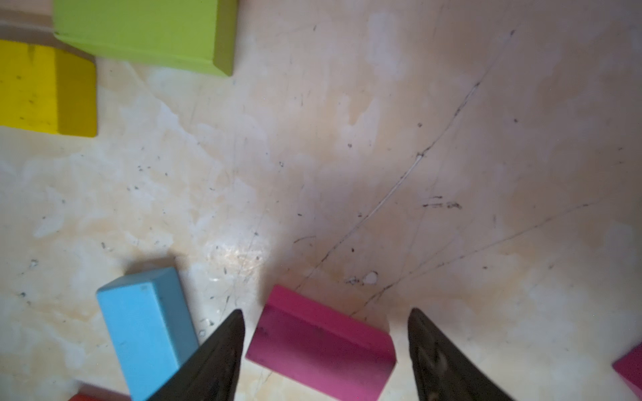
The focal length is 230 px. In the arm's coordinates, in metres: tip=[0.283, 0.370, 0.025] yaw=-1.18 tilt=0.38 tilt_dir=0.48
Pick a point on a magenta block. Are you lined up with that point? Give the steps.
Magenta block: at (323, 343)
Where the gripper would land: (323, 325)
Gap right in the image: about 0.000 m
Gap up in the image: about -0.007 m
Image right, in the arm's axes = (cos(yaw), sin(yaw)) = (cos(-1.18), sin(-1.18)) = (0.381, -0.925)
Image up, in the arm's axes = (-sin(yaw), cos(yaw)) = (0.925, 0.381)
Move = gap right * image right + gap up * image up = 0.000 * (0.381, -0.925) + (-0.007) * (0.925, 0.381) = (-0.006, -0.003) m
Goal = tip + move = (0.283, 0.370) + (-0.006, -0.003) = (0.277, 0.367) m
Length of the move = sqrt((-0.006)^2 + (-0.003)^2) = 0.007 m
Lined up (within 0.02 m)? 0.007 < 0.02, so yes
